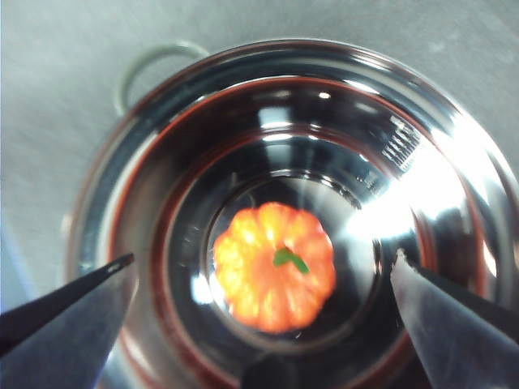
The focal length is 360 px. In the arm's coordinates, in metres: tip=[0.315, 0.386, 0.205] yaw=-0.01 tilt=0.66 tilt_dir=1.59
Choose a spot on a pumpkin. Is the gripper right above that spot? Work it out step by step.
Pumpkin: at (274, 267)
Where the gripper would land: (267, 279)
Offset right in the image ≈ 0.004 m
Offset up in the image ≈ 0.008 m
Image right, in the arm's axes = (cos(yaw), sin(yaw)) = (cos(-0.01), sin(-0.01)) = (1.000, -0.010)
Image up, in the arm's axes = (-sin(yaw), cos(yaw)) = (0.010, 1.000)
Move = offset right × image right + offset up × image up = 0.004 × (1.000, -0.010) + 0.008 × (0.010, 1.000) = (0.004, 0.008) m
New position = tip + move = (0.315, 0.386) + (0.004, 0.008) = (0.319, 0.394) m
Distance to move = √(0.004² + 0.008²) = 0.009 m
Lined up (within 0.02 m)? 0.009 < 0.02, so yes
